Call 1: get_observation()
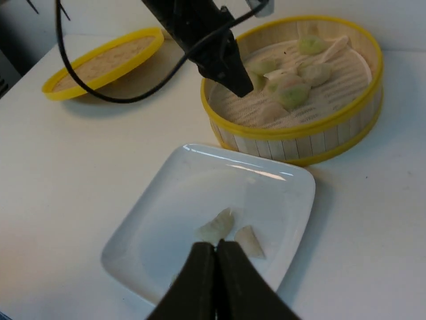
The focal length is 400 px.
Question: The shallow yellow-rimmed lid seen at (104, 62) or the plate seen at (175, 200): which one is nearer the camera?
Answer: The plate.

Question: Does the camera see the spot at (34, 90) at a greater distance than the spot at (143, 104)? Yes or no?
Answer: Yes.

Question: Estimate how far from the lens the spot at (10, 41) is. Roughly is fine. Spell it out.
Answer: One thousand two hundred seventeen millimetres.

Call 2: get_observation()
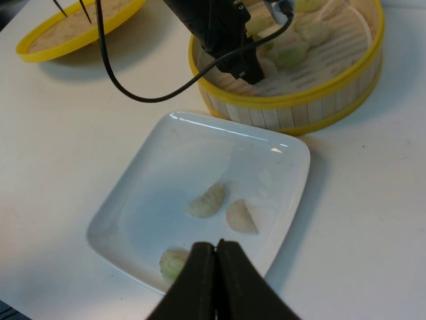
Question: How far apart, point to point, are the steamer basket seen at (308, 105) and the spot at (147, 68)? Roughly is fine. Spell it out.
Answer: Three hundred fifteen millimetres.

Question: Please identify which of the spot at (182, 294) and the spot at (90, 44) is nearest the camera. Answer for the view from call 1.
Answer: The spot at (182, 294).

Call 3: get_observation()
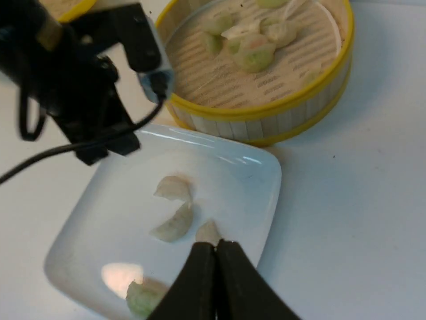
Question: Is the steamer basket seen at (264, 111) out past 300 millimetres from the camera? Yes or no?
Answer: Yes.

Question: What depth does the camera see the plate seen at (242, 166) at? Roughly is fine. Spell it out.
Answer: Four hundred ninety millimetres.

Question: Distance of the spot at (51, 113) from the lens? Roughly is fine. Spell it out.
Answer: Three hundred thirty millimetres.

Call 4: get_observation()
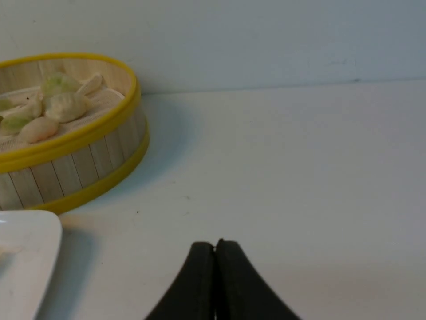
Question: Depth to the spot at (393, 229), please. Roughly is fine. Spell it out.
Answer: Three hundred thirty-four millimetres.

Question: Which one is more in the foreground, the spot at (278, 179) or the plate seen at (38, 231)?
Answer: The plate seen at (38, 231).

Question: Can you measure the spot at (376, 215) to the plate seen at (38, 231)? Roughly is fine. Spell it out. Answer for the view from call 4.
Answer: Two hundred eighty-eight millimetres.

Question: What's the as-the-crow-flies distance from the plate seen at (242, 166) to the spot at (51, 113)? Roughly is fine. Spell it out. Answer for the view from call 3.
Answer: Two hundred thirty-seven millimetres.

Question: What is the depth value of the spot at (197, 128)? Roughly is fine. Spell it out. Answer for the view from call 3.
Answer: Five hundred twelve millimetres.

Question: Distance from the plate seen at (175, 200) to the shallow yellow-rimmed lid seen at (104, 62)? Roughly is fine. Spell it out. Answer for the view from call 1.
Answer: Four hundred forty-one millimetres.

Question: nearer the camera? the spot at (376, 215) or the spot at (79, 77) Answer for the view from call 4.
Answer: The spot at (376, 215).

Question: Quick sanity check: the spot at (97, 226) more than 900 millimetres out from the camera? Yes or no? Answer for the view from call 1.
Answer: No.

